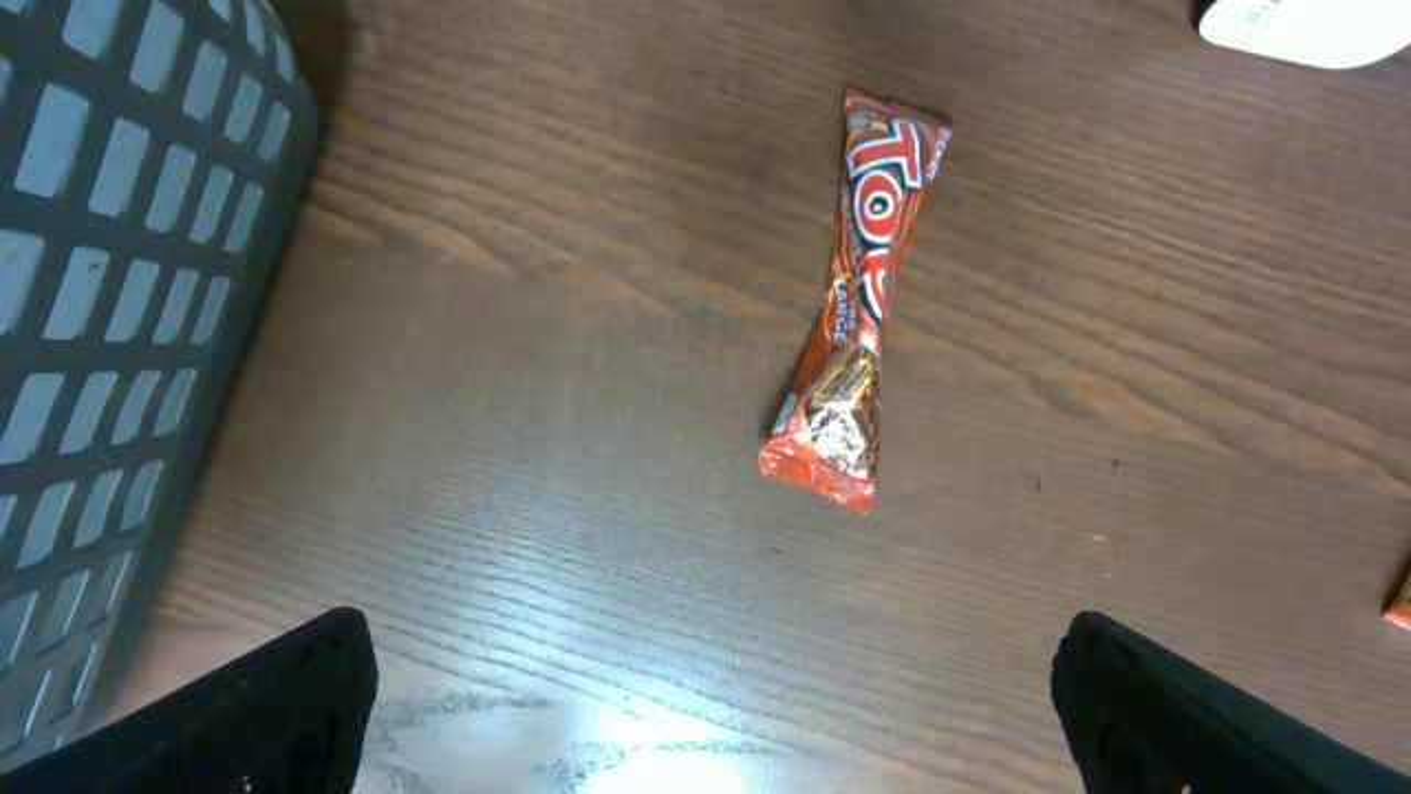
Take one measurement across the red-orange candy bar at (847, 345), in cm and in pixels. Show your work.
Actual size: about 17.0 cm
Endpoints: (813, 489), (904, 107)
Apparent size = sqrt((904 - 813)^2 + (489 - 107)^2) = 393 px
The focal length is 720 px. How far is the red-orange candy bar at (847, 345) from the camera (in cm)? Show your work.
Depth = focal length * actual size / apparent size = 720 * 17.0 / 393 = 31.1 cm
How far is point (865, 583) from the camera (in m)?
0.329
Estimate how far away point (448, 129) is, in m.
0.318
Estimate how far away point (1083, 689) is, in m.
0.088
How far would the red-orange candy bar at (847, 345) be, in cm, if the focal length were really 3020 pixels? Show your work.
Depth = focal length * actual size / apparent size = 3020 * 17.0 / 393 = 130.6 cm
